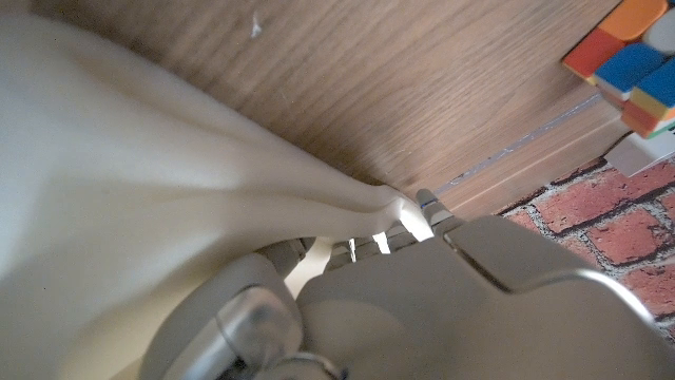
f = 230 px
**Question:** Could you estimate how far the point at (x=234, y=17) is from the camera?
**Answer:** About 79 millimeters.

